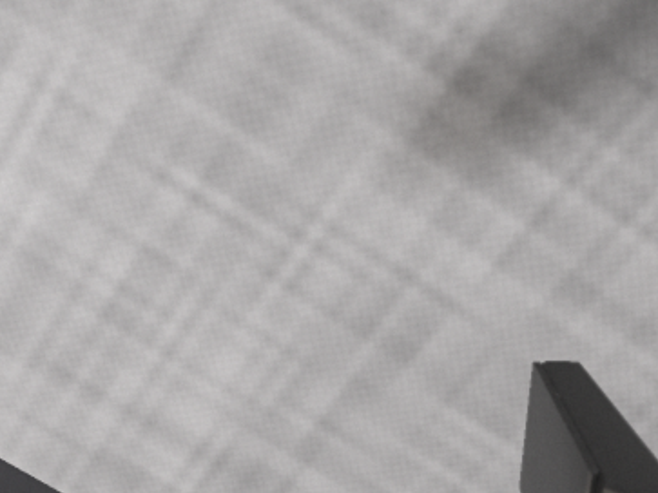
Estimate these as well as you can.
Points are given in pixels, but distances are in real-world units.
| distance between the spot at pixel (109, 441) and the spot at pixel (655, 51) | 5 inches. |
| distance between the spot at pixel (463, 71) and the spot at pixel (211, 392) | 3 inches. |
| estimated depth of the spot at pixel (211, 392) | 6 inches. |
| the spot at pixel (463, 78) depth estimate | 5 inches. |
